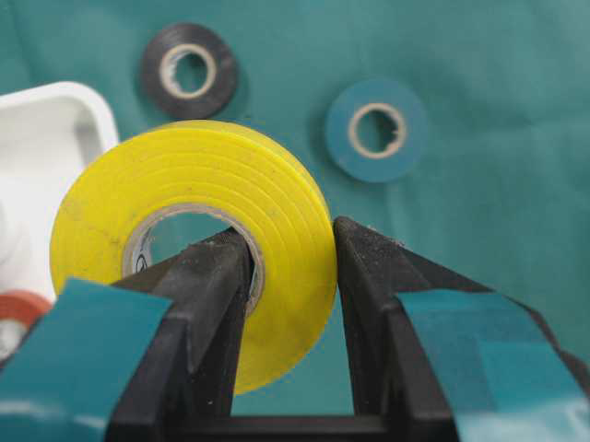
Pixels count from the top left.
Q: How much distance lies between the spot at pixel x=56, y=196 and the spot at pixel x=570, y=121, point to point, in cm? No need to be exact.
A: 38 centimetres
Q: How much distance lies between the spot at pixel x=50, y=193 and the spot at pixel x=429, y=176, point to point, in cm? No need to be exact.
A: 29 centimetres
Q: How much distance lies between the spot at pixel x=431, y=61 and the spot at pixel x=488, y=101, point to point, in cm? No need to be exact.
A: 5 centimetres
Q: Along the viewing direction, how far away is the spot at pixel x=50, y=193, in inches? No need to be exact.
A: 18 inches
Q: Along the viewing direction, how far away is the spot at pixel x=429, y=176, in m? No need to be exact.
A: 0.43 metres
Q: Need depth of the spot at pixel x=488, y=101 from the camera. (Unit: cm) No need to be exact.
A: 42 centimetres
